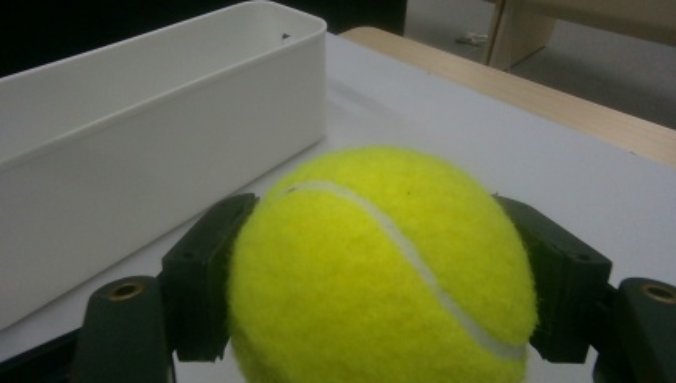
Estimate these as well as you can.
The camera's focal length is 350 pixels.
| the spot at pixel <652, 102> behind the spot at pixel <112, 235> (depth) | 126.4 cm. |
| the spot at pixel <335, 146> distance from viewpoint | 30.0 cm. |
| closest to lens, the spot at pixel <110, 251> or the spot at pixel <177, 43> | The spot at pixel <110, 251>. |
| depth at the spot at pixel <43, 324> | 19.6 cm. |
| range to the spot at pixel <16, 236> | 16.9 cm. |
